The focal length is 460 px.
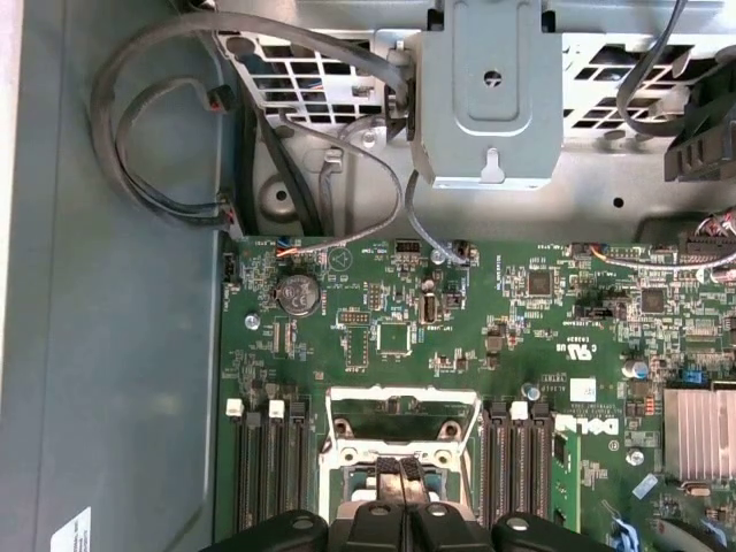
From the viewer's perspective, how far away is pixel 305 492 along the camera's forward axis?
227 mm

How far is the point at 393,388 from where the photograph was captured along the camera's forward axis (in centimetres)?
23.0

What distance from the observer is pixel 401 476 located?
13.6 centimetres

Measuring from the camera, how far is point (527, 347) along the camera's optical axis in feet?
0.757

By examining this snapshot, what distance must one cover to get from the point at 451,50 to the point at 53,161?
0.413ft

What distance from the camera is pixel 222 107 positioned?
19.3 cm

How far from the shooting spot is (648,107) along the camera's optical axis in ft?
0.700

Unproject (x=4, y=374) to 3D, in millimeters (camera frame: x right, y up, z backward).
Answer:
(-81, -21, -100)

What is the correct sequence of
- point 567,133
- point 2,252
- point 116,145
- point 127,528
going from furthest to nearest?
point 567,133 > point 127,528 > point 116,145 > point 2,252

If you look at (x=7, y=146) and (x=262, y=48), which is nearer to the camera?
(x=7, y=146)

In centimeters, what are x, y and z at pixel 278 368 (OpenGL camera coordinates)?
(-4.6, -4.4, -23.2)

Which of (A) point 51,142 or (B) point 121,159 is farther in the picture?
(B) point 121,159

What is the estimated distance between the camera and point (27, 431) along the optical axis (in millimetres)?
107

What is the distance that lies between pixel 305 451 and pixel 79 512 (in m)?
0.114

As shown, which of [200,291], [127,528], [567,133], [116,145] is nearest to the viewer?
[116,145]

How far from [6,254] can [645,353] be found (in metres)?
0.260

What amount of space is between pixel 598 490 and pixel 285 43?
0.819ft

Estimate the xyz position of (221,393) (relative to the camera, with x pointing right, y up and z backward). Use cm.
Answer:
(-7.5, -5.7, -23.2)

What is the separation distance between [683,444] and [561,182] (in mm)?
144

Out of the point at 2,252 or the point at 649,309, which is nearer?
the point at 2,252

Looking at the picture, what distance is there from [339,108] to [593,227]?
0.150 meters

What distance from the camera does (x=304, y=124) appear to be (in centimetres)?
24.5

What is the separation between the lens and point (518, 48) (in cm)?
15.5
